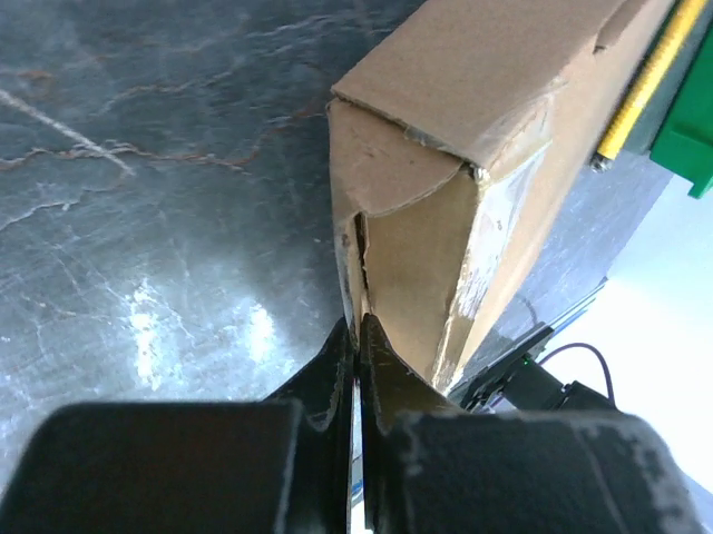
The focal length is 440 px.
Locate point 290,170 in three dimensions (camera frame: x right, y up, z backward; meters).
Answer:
(-0.024, 0.032, -0.142)

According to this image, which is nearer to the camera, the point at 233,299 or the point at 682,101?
the point at 233,299

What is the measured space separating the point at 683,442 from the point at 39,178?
97.4cm

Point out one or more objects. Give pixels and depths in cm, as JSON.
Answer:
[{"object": "box", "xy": [468, 121], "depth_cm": 11.1}]

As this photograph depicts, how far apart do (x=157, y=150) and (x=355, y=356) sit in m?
0.072

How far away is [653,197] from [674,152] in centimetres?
21.6

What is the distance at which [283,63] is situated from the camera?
0.388 feet

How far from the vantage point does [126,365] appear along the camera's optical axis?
14.3cm

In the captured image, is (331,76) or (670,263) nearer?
(331,76)

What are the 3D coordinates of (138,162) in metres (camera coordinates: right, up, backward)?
(-0.056, 0.026, -0.108)

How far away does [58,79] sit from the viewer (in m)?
0.087

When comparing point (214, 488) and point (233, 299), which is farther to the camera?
point (233, 299)

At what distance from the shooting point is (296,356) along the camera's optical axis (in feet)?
0.695

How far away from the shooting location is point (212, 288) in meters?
0.149

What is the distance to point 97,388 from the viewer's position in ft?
0.461

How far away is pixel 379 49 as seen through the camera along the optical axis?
0.410 ft

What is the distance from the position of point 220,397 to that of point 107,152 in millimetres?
121

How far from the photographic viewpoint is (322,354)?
0.347 ft
